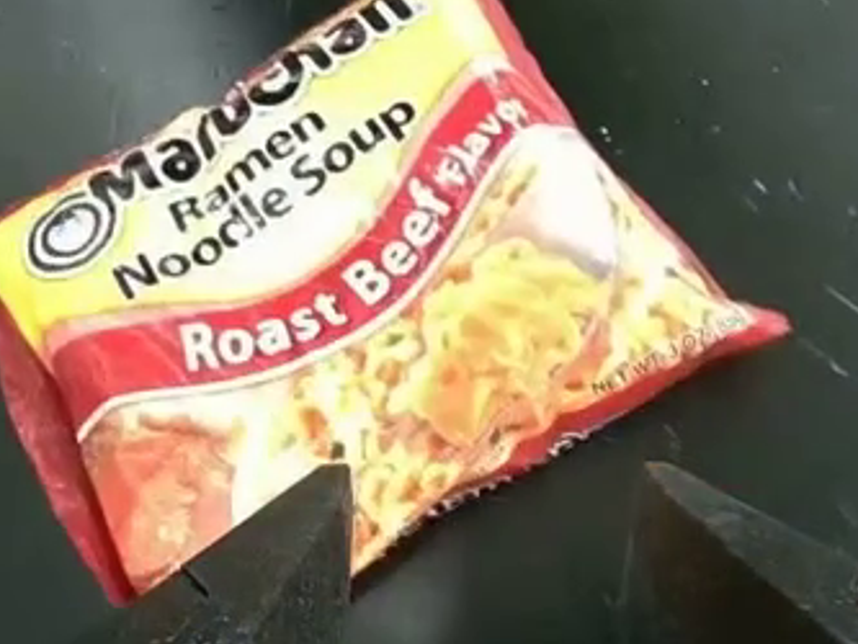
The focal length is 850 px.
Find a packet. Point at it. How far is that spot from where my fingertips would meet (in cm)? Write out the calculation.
Where the fingertips would meet: pixel (516, 510), depth ≈ 10.9 cm
Packet: pixel (362, 279), depth ≈ 15.9 cm
Forward = object depth - fingertip depth = 15.9 - 10.9 = 5.0 cm
Right of the fingertips ≈ -2.4 cm
Down from the fingertips ≈ -3.5 cm
Straight-line distance = sqrt(forward^2 + right^2 + down^2) = sqrt(5.0^2 + (-2.4)^2 + (-3.5)^2) = 6.6 cm
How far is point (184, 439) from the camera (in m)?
0.155
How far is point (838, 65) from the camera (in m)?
0.196
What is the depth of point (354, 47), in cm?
16.9
